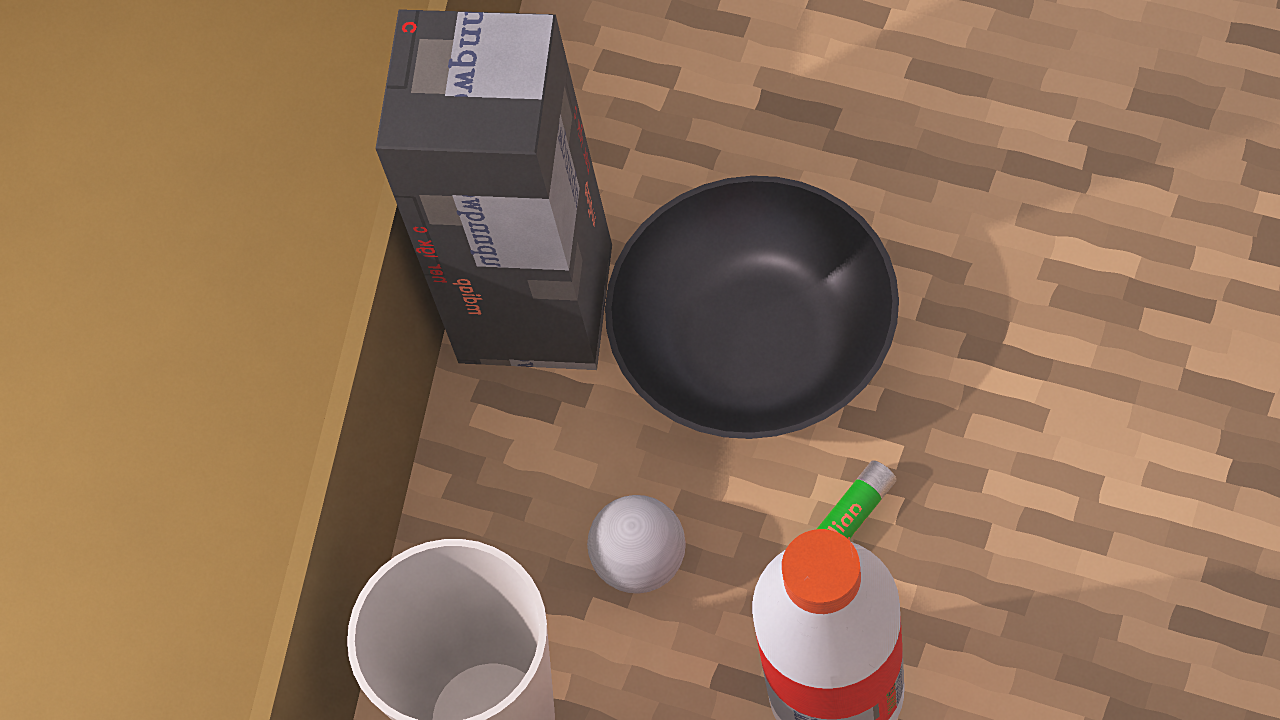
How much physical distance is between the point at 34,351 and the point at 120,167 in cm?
10.3

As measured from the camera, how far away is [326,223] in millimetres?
1290

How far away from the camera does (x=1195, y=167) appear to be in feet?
4.124

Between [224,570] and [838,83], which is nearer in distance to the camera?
[224,570]

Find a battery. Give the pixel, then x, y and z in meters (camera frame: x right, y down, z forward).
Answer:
(860, 500), at (0.097, 0.062, 1.188)

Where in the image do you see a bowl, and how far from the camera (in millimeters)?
[751, 307], 1246 millimeters

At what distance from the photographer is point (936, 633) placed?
117.3cm

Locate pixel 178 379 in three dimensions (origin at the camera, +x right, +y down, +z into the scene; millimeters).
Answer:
(-215, 9, 1262)

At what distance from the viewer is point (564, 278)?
116.2 centimetres

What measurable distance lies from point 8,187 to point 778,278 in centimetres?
38.0

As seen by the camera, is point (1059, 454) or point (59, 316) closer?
point (1059, 454)

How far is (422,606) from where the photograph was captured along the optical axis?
3.693 ft

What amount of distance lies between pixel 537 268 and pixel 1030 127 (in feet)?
0.874

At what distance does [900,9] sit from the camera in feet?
4.302

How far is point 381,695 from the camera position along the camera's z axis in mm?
1090

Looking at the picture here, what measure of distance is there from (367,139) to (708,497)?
0.252 m

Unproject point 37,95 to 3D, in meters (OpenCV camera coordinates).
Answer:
(-0.298, -0.131, 1.339)

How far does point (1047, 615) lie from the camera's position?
1.171 metres
